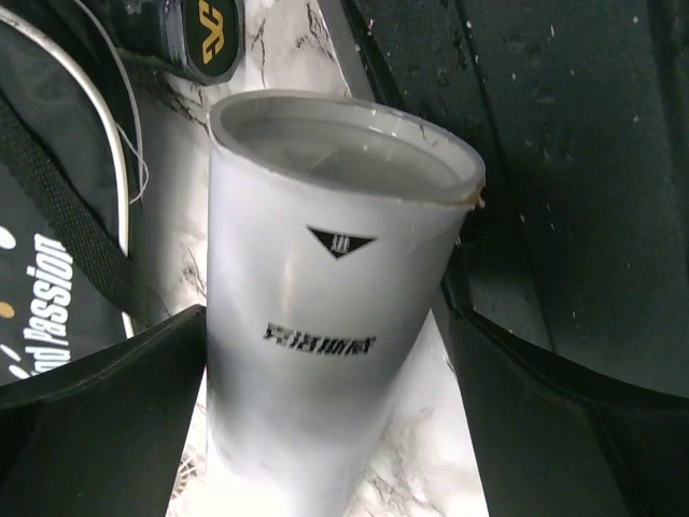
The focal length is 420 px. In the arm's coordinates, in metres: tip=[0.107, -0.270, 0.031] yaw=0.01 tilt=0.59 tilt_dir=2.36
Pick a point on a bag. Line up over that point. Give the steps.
Bag: pixel (72, 291)
Spot straight below the gripper: (329, 316)
Offset right in the image ≈ -0.114 m
Offset up in the image ≈ -0.007 m (as if seen from straight overhead; perspective puts the point's pixel above the landing spot)
Image right, in the arm's axes = (cos(yaw), sin(yaw)) = (cos(0.01), sin(0.01)) = (1.000, 0.010)
Image up, in the arm's axes = (-sin(yaw), cos(yaw)) = (-0.010, 1.000)
Move = offset right × image right + offset up × image up = -0.114 × (1.000, 0.010) + (-0.007) × (-0.010, 1.000) = (-0.114, -0.008) m
Target = tip + move = (0.107, -0.270) + (-0.114, -0.008) = (-0.007, -0.278) m
Length of the move = √((-0.114)² + (-0.008)²) = 0.114 m
Already lined up (within 0.02 m)? 0.114 ≥ 0.02, so no
